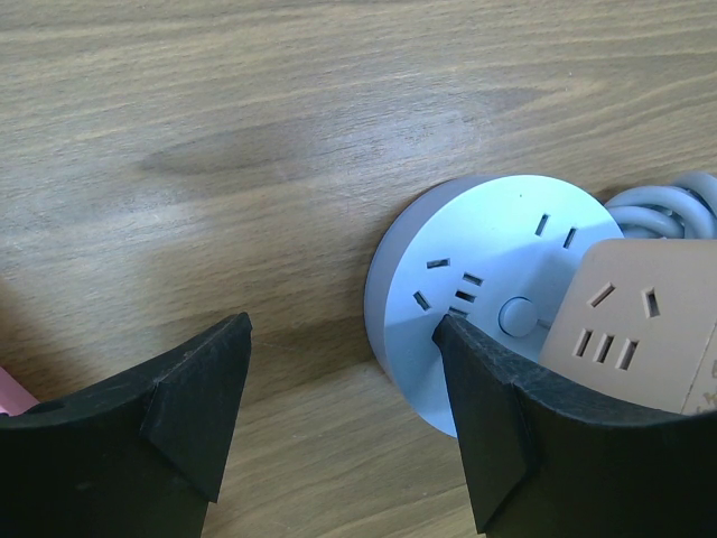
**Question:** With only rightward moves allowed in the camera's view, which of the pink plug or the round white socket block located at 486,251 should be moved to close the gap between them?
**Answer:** the pink plug

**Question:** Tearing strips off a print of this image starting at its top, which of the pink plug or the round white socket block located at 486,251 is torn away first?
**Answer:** the round white socket block

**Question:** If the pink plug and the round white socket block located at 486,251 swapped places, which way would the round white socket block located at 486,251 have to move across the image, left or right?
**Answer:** left

